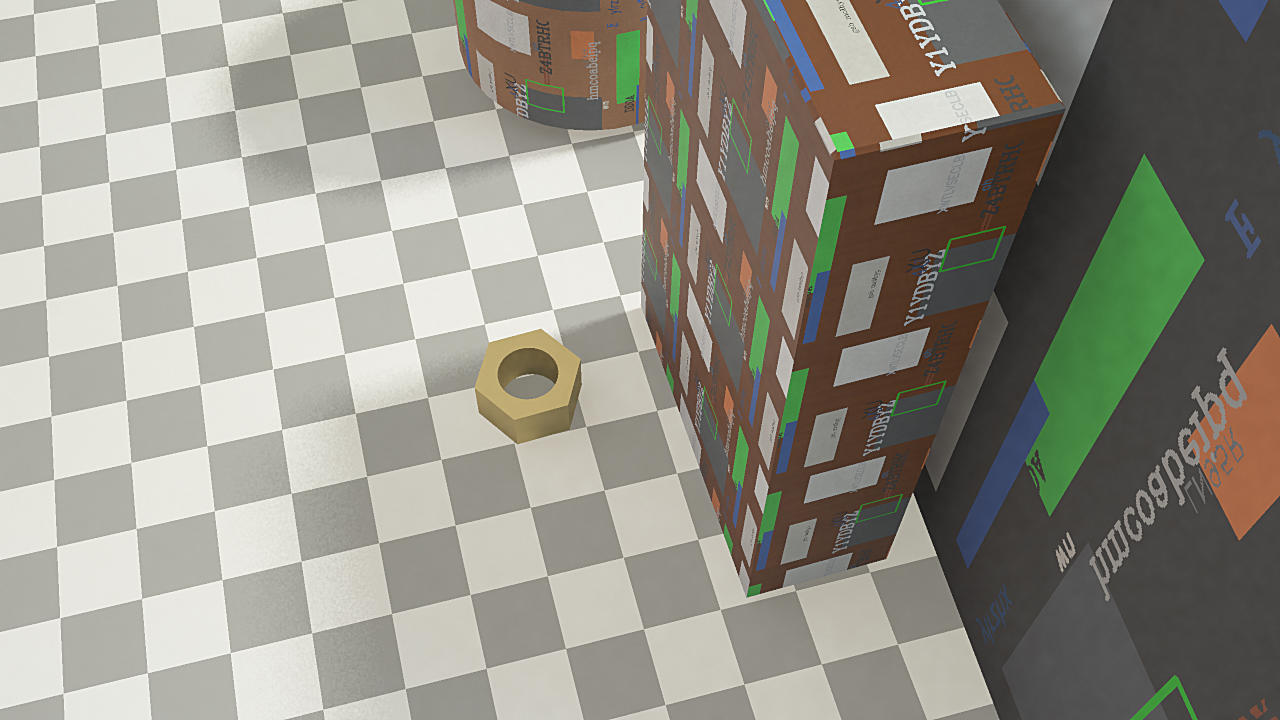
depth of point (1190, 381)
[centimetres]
About 21.4 centimetres.

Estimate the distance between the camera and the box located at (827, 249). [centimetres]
About 22.3 centimetres.

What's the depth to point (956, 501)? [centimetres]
About 33.0 centimetres.

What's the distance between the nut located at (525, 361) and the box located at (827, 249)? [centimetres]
About 16.6 centimetres.

